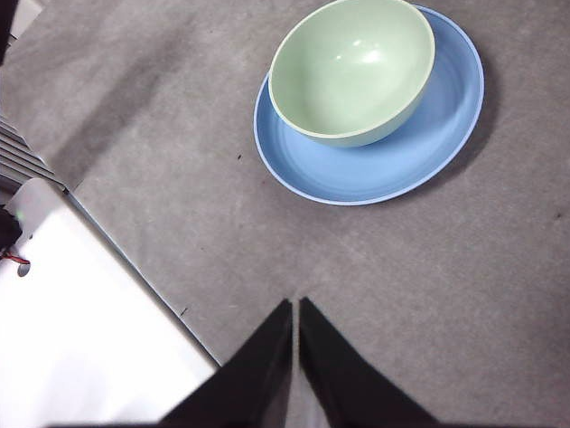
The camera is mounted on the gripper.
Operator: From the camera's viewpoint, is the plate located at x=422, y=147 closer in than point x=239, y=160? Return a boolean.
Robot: True
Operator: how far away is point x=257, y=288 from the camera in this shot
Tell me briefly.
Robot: 35.7 centimeters or so.
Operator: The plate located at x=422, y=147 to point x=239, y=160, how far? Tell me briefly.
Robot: Around 17.6 centimeters.
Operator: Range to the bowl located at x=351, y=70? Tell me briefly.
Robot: 38.6 centimeters.
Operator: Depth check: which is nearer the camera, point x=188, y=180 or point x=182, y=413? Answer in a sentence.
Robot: I'd say point x=182, y=413.
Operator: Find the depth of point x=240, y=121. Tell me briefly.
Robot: About 42.8 centimeters from the camera.
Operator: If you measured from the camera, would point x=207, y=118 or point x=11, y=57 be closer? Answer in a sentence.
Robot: Point x=207, y=118 is in front.
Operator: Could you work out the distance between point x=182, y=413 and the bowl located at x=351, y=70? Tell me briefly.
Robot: Roughly 36.9 centimeters in a straight line.
